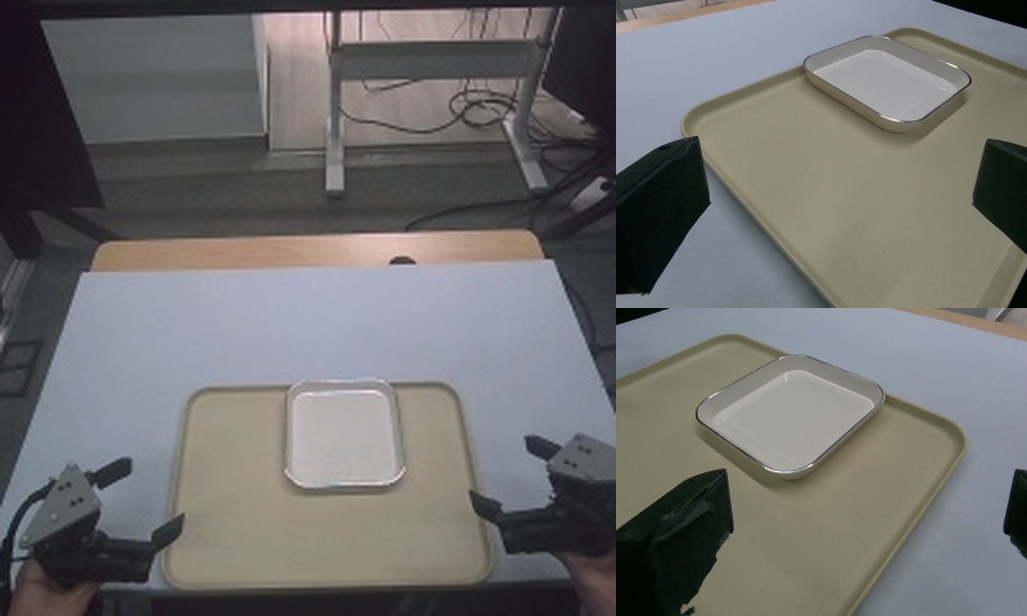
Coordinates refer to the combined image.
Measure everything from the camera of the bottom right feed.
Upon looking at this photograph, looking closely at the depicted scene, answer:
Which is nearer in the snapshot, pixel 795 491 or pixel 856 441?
pixel 795 491

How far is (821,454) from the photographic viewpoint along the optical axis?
0.25 meters

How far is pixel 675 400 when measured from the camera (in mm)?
337

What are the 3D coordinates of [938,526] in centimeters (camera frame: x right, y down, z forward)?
(8.7, 4.8, 20.0)

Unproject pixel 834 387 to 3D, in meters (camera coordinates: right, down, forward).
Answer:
(0.016, -0.088, 0.326)

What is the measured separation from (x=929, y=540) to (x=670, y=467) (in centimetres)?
23.2

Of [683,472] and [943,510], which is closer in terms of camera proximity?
[943,510]

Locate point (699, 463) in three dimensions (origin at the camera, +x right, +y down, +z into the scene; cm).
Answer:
(-11.2, 0.2, 26.6)

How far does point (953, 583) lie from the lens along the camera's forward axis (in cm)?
17.3

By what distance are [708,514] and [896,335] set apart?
419mm

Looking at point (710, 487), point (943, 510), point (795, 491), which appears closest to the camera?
point (710, 487)

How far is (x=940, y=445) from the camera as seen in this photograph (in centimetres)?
25.0

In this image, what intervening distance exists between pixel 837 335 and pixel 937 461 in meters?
0.28

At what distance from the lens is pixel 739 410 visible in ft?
1.02

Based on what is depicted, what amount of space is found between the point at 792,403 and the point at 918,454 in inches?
5.86

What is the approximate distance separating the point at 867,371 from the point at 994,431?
0.17 meters

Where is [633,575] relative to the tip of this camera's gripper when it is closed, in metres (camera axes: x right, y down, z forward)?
(-0.054, 0.016, -0.054)

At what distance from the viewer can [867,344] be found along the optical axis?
0.40 m

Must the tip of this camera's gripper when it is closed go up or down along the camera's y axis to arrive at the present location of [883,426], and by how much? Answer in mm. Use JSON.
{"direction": "up", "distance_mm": 41}

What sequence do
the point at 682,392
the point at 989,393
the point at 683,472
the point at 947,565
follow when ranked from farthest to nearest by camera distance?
the point at 682,392 > the point at 989,393 > the point at 683,472 > the point at 947,565

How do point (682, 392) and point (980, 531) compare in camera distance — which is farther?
point (682, 392)

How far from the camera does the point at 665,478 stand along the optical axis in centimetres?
25.8

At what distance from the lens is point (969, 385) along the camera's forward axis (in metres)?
0.31

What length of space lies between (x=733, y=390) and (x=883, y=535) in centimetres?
23.1

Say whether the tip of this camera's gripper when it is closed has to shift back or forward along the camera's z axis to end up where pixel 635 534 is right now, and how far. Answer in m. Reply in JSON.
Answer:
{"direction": "back", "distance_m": 0.054}

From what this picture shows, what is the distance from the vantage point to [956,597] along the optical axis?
16.8 centimetres

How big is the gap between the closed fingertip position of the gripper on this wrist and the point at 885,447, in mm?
151
